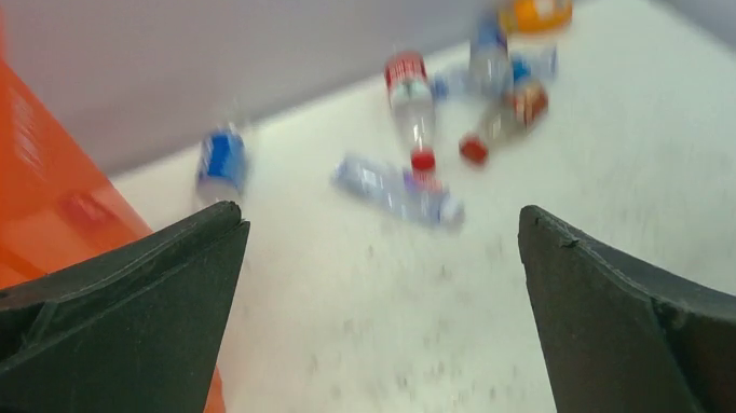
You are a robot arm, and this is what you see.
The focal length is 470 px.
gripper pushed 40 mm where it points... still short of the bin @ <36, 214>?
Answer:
yep
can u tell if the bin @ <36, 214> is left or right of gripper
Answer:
left
